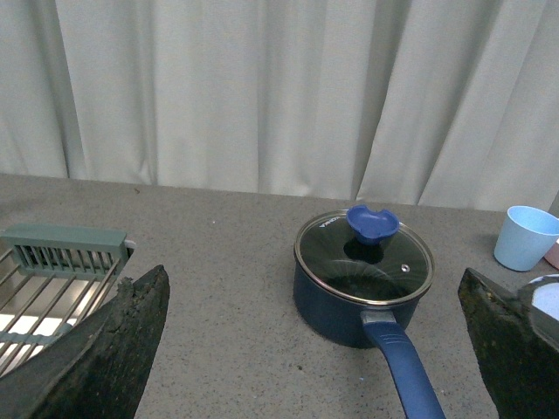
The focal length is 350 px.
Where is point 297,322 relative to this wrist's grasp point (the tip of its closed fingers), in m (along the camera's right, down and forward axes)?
(0.013, 0.119, 0.344)

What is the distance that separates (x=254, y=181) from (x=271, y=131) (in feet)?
0.35

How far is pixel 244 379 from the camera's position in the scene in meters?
0.38

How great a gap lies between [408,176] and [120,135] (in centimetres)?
56.1

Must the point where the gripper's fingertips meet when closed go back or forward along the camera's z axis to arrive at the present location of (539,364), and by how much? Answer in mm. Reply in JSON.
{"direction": "back", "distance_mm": 31}

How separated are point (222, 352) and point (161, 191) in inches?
15.65

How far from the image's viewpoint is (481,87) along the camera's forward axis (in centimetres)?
55.7

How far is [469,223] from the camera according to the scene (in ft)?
2.19

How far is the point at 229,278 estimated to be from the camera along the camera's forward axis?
0.50m

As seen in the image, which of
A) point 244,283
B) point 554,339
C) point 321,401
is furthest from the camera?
point 244,283

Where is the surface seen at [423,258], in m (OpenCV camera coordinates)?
(0.177, 0.054, 0.427)

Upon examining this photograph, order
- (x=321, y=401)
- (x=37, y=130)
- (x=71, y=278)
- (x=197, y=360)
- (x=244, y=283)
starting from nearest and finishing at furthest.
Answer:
(x=321, y=401)
(x=197, y=360)
(x=244, y=283)
(x=71, y=278)
(x=37, y=130)

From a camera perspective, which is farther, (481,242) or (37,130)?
(37,130)

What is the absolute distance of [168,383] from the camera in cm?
37.0

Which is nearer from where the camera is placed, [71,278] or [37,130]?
[71,278]

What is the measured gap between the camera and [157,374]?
14.89 inches

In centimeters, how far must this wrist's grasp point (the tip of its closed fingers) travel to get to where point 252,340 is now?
34.6

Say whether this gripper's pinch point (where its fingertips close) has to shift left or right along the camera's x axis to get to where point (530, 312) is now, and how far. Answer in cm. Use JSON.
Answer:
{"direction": "right", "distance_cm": 4.6}

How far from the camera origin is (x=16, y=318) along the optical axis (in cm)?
48.9

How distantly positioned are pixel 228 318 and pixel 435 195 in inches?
19.12

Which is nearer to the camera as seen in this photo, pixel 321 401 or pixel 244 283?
pixel 321 401

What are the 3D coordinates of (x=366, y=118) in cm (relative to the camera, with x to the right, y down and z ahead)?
(15.6, -17.4, 62.4)

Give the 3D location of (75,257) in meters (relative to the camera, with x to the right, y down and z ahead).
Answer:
(-0.344, 0.072, 0.584)

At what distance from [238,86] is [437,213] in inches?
17.71

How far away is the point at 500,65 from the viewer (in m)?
0.54

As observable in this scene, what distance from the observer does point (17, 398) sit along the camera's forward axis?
5.6cm

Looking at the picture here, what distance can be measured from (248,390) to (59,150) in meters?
0.62
